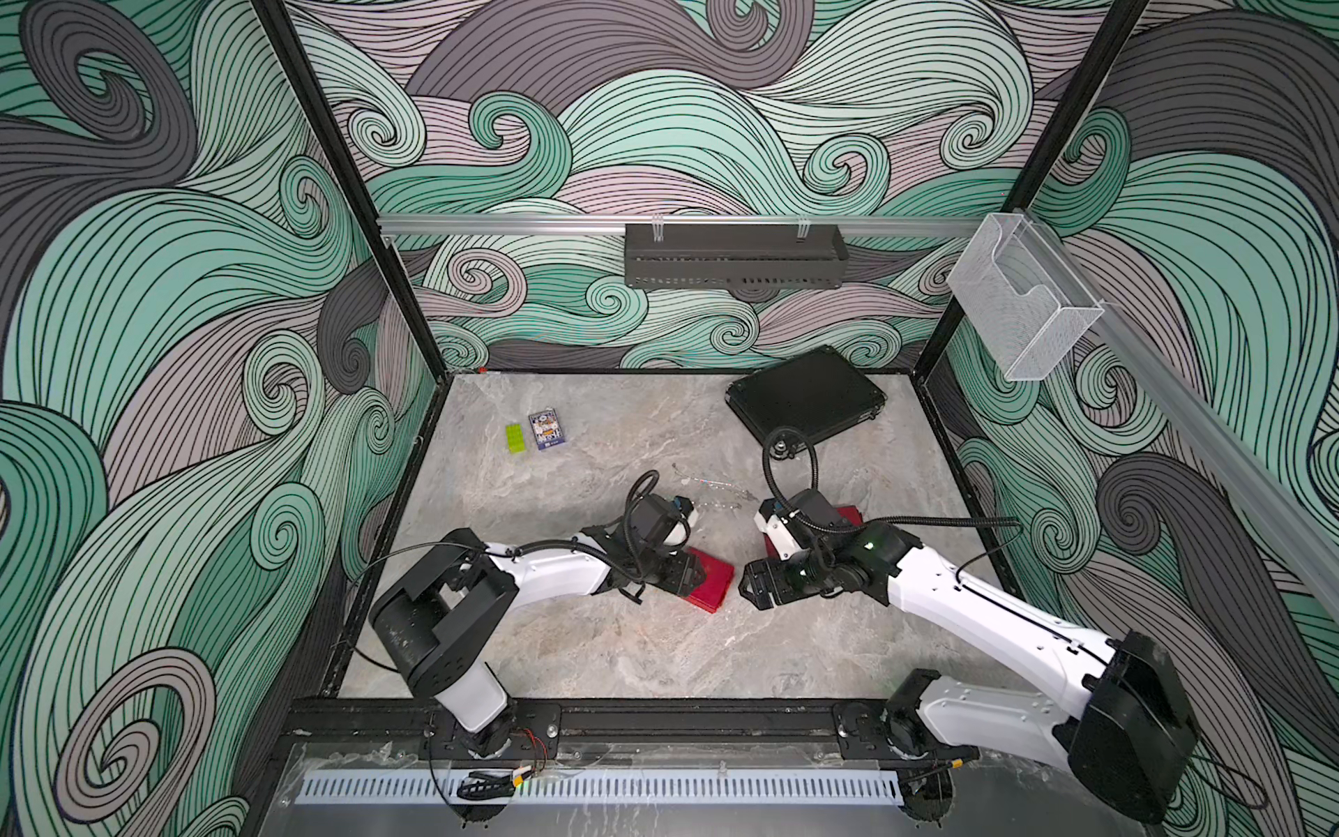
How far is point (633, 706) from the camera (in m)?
0.776
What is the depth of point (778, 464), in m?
1.059
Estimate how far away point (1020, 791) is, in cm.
70.4
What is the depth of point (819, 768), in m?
0.722
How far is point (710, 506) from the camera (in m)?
1.002
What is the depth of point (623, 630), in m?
0.848
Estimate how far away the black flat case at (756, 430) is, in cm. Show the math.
Edge pixels: (725, 402), (787, 458)
Real size ≈ 18.7 cm
Size in the image = √((787 - 725)² + (458 - 402)²) = 84 px
Focal length ≈ 510 px
Depth = focal length · real size / size in the image = 510 · 18.7 / 84 = 113.5 cm
